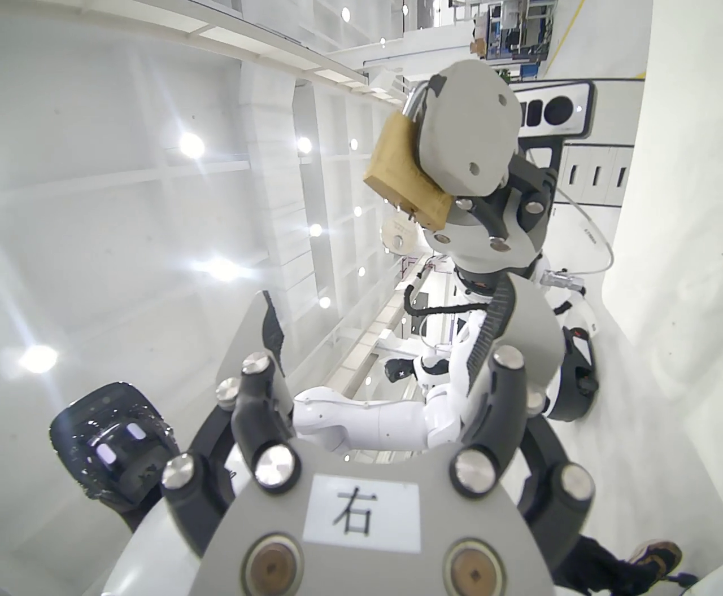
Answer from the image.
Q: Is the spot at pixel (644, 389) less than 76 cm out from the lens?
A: nope
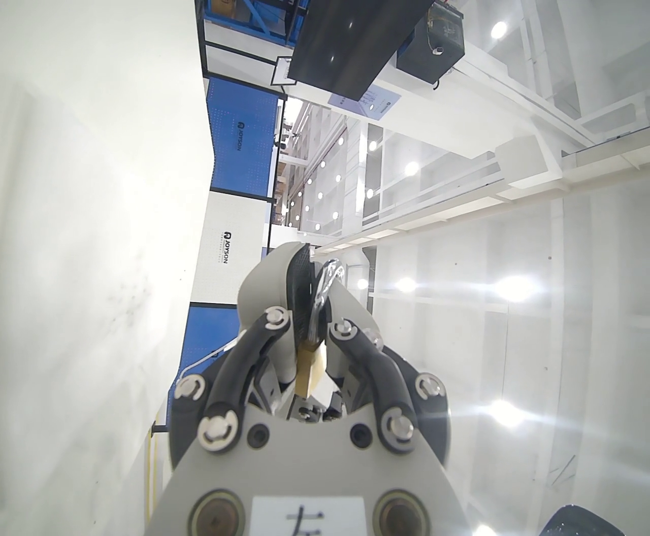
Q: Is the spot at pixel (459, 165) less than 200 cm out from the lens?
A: nope
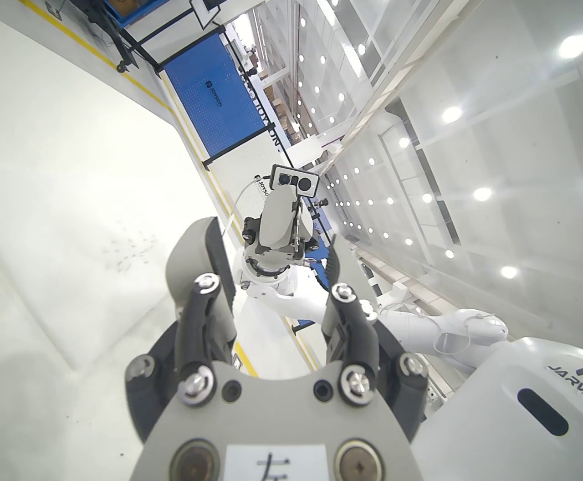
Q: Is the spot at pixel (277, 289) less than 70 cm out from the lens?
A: yep
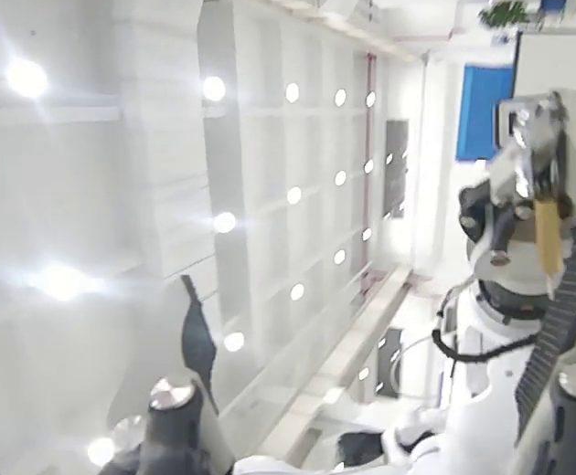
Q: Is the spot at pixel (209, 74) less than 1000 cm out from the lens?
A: yep
